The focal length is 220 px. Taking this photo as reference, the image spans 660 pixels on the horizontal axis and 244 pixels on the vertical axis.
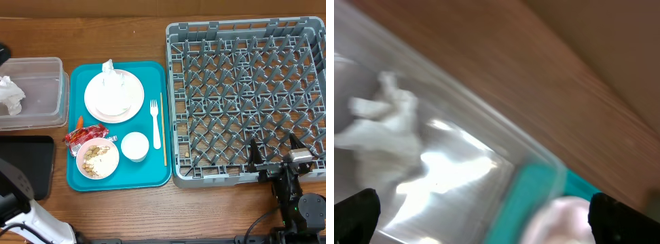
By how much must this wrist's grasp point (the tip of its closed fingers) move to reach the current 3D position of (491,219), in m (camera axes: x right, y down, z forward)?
(-0.003, 0.108, 0.225)

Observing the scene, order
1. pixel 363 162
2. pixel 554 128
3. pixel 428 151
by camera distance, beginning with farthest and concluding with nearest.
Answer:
pixel 554 128 → pixel 428 151 → pixel 363 162

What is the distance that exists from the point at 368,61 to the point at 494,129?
0.637 feet

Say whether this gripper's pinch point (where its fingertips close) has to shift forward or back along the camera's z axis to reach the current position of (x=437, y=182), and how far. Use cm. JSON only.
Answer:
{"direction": "forward", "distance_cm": 20.0}

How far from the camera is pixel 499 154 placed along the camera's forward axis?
338 millimetres

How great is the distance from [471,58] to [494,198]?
0.700 ft

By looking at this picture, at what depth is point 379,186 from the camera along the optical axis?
0.837ft

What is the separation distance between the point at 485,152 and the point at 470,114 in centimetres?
6.1

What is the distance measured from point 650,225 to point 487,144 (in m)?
0.271

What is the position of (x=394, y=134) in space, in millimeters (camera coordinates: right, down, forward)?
(-115, 14, 242)

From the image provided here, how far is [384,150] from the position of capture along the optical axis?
0.780 ft

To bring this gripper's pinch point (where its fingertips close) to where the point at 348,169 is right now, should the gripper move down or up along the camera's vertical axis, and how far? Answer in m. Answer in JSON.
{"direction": "down", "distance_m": 0.023}

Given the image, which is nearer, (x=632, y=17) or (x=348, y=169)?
(x=348, y=169)

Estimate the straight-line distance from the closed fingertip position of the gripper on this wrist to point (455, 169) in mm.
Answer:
221

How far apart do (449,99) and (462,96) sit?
2.1 centimetres

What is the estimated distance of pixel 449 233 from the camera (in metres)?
0.294

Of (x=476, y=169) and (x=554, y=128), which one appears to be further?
(x=554, y=128)

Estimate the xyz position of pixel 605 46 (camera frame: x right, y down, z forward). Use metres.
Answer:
(0.173, -0.120, 0.361)

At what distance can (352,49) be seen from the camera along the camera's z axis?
0.867ft

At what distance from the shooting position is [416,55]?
29.9 centimetres

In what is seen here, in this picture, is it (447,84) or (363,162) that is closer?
(363,162)

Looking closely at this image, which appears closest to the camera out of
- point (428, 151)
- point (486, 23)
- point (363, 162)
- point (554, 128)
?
point (363, 162)

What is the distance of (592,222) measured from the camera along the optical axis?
0.310 ft

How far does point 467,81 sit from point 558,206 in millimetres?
251

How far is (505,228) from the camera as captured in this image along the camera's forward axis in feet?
1.075

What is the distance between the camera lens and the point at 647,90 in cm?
39.8

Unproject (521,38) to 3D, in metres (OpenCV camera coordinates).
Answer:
(0.042, -0.141, 0.377)
